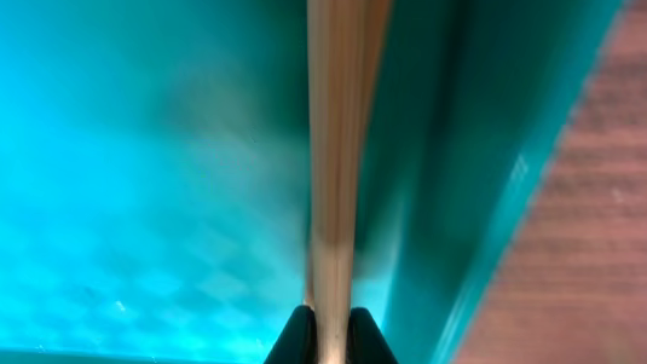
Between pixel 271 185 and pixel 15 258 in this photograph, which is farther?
pixel 15 258

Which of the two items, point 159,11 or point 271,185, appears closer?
point 159,11

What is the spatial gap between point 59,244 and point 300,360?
7.6 cm

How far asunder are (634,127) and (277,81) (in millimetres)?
68

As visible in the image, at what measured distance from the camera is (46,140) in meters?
0.081

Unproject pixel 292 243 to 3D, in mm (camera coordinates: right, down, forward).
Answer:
(-8, 15, 95)

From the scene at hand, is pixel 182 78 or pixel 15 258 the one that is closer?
pixel 182 78

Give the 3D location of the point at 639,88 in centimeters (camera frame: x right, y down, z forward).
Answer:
(5.6, -1.7, 6.8)

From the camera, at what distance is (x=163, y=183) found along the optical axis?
8.6 cm

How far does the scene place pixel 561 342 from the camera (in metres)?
0.125

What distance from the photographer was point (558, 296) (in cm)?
10.9

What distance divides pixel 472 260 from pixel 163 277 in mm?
82

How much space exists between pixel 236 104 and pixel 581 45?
5.8 cm

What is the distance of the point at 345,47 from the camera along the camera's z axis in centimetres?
6.3

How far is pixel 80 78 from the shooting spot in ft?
0.233

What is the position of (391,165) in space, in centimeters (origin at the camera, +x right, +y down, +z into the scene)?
(1.4, -0.3, 8.0)

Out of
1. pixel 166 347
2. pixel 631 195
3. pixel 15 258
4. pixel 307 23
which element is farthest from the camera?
pixel 166 347

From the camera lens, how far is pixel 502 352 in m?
0.132

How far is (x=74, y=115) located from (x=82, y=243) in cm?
4.1

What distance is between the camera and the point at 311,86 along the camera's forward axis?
6.8cm

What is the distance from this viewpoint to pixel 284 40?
64 mm

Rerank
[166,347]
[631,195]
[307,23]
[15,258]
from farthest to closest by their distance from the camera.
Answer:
[166,347] → [15,258] → [631,195] → [307,23]

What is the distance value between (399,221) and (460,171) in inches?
0.75
